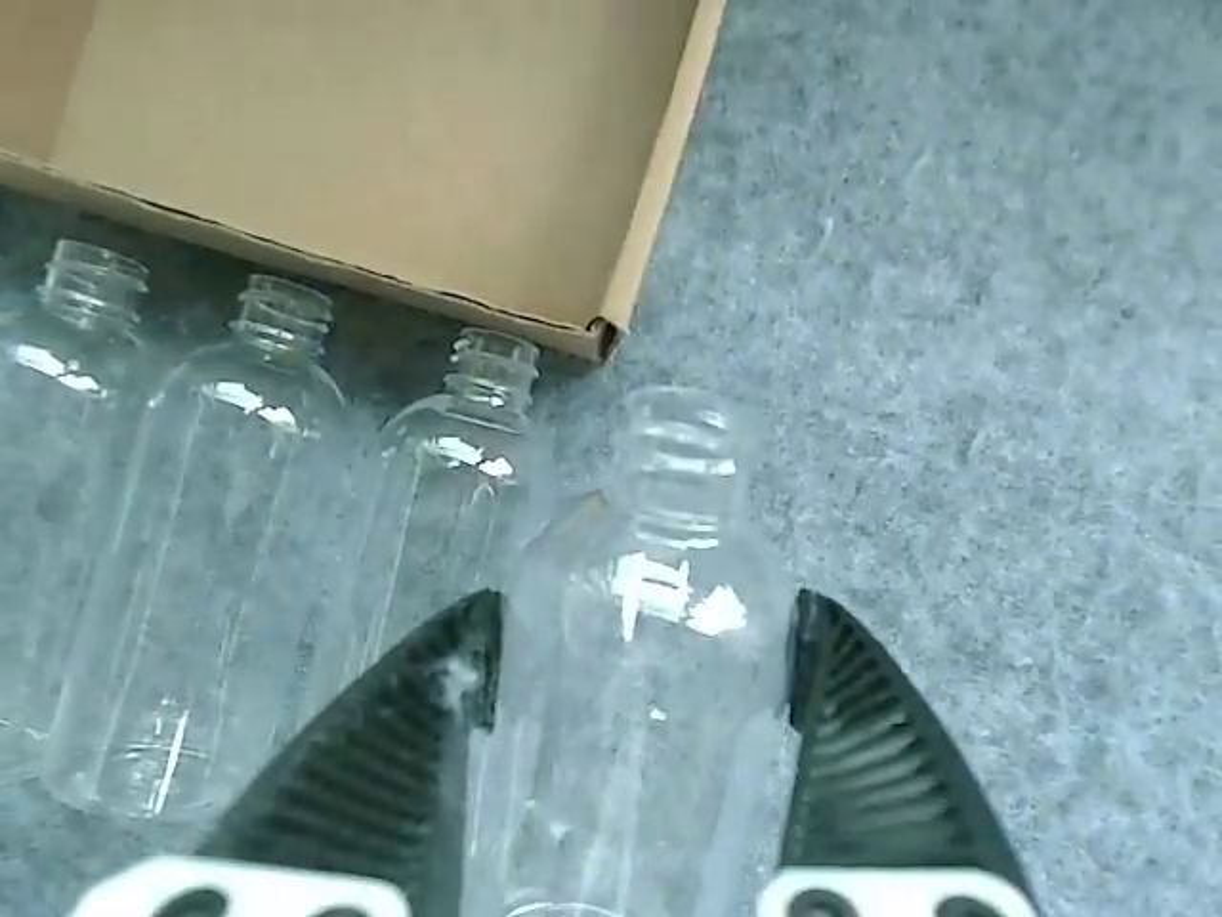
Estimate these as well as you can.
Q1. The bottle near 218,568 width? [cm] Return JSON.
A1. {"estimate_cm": 5.2}

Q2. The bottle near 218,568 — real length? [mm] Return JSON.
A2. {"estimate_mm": 127}

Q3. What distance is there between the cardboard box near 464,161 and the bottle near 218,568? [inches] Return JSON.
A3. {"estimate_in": 4.5}

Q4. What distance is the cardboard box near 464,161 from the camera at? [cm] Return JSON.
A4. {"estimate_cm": 21.4}

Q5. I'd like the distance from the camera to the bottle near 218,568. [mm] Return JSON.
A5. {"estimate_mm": 204}

